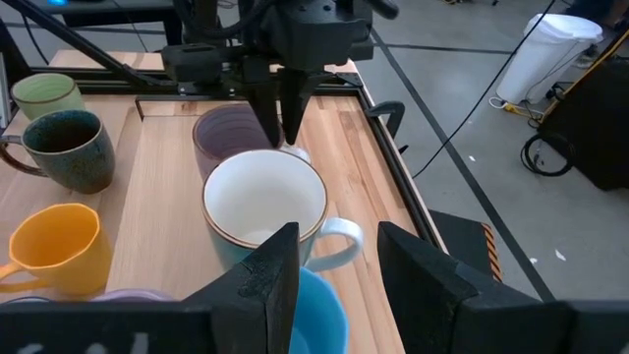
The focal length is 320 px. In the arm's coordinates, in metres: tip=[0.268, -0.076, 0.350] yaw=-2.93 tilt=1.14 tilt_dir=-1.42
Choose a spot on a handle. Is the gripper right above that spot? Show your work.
Handle: pixel (337, 226)
Where the gripper would land: below the image
Error right in the image ≈ 0.025 m
Error up in the image ≈ 0.088 m
Image right, in the arm's axes = (cos(yaw), sin(yaw)) = (cos(-2.93), sin(-2.93)) = (-0.978, -0.210)
Image up, in the arm's axes = (-sin(yaw), cos(yaw)) = (0.210, -0.978)
Move = error right * image right + error up * image up = 0.025 * (-0.978, -0.210) + 0.088 * (0.210, -0.978) = (-0.006, -0.091) m
Target = tip + move = (0.268, -0.076) + (-0.006, -0.091) = (0.262, -0.167) m
Length of the move = sqrt((-0.006)^2 + (-0.091)^2) = 0.091 m
Lined up (within 0.02 m)? 0.091 >= 0.02, so no
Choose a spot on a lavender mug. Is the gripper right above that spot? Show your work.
Lavender mug: pixel (228, 132)
Where the gripper would land: below the image
Error right in the image ≈ -0.080 m
Error up in the image ≈ 0.197 m
Image right, in the arm's axes = (cos(yaw), sin(yaw)) = (cos(-2.93), sin(-2.93)) = (-0.978, -0.210)
Image up, in the arm's axes = (-sin(yaw), cos(yaw)) = (0.210, -0.978)
Move = error right * image right + error up * image up = -0.080 * (-0.978, -0.210) + 0.197 * (0.210, -0.978) = (0.120, -0.176) m
Target = tip + move = (0.268, -0.076) + (0.120, -0.176) = (0.388, -0.252) m
Length of the move = sqrt(0.120^2 + (-0.176)^2) = 0.213 m
Lined up (within 0.02 m)? 0.213 >= 0.02, so no
